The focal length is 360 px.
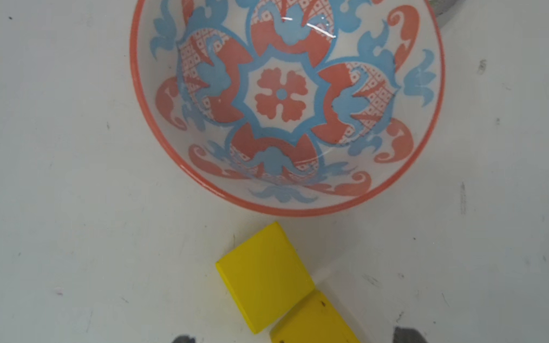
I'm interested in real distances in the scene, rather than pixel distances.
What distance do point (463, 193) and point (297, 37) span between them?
12.2 cm

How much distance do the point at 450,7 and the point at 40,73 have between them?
22.8 centimetres

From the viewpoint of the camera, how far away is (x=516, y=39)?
0.233 metres

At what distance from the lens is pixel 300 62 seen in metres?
0.186

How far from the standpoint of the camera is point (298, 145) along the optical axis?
0.183m

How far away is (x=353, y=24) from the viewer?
0.577ft

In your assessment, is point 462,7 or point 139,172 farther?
point 462,7

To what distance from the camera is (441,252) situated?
0.198 meters

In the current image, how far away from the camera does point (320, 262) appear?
18.6cm

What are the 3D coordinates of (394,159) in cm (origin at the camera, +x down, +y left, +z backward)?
(-0.5, -4.9, -14.8)

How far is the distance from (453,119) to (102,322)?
0.209m

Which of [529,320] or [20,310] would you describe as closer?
[20,310]

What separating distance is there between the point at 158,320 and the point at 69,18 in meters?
0.152

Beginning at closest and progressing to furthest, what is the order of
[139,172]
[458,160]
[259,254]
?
[259,254], [139,172], [458,160]

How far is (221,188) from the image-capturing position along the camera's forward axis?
4.99 inches

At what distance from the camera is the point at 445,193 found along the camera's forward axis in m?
0.205

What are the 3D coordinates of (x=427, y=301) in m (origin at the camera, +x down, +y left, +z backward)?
(0.061, -0.078, -0.192)
